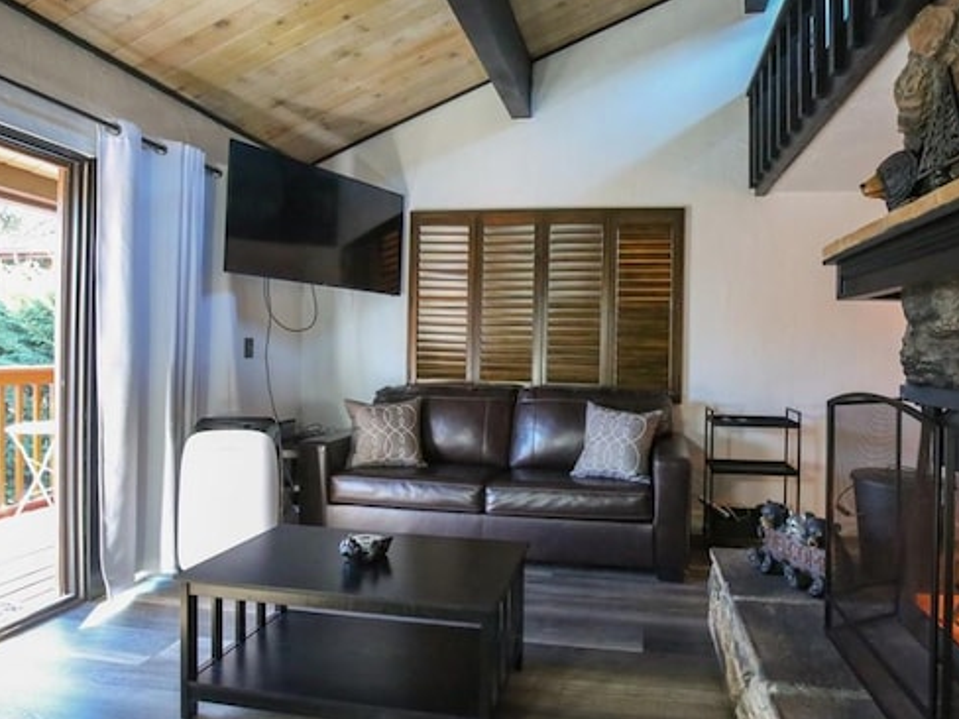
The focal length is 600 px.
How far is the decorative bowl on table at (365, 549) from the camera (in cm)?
188.4
